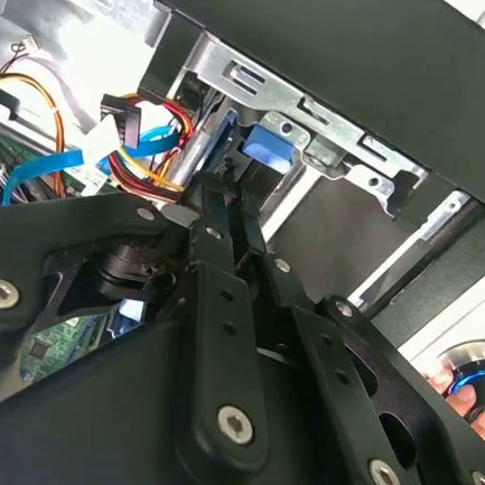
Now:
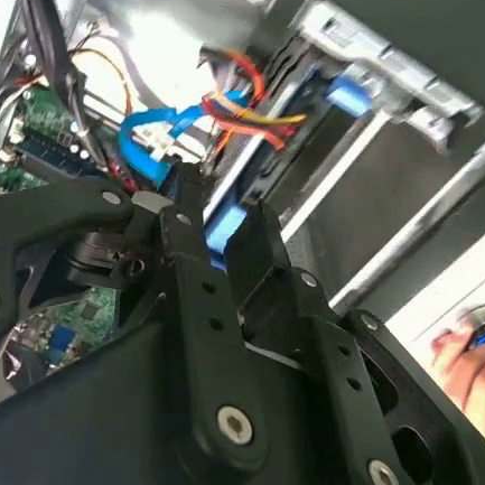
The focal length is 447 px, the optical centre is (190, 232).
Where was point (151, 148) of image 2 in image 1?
[82, 185]
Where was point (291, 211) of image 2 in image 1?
hidden
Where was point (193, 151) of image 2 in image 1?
hidden
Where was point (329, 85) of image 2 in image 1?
[249, 134]
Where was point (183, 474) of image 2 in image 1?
on the gripper
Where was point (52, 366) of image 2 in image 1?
out of view
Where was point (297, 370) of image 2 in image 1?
on the gripper
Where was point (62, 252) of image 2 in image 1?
on the gripper
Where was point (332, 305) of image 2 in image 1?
hidden
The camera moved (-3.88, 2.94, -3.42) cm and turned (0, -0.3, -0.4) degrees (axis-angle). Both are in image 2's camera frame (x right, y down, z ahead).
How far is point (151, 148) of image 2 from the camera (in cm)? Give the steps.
Match in image 1: (82, 185)
Lens distortion: small
Without the rotation = (82, 185) rotated by (0, 0.3, 0.4) degrees = (85, 184)
Shift in x = 85 - 151 = -66 px
Pixels from centre = 85 - 190 = -105 px
Depth = (focal length · move right - pixels from centre · move ahead) / shift = (447 · (-3.88) - (-105) · (-3.42)) / (-66) = (-1734.36 - 359.1) / (-66) = -2093.46 / (-66) = 31.7 cm
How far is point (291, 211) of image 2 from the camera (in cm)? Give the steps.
Match in image 1: hidden, so can't triangulate
Depth by eye ≈ 22.1 cm
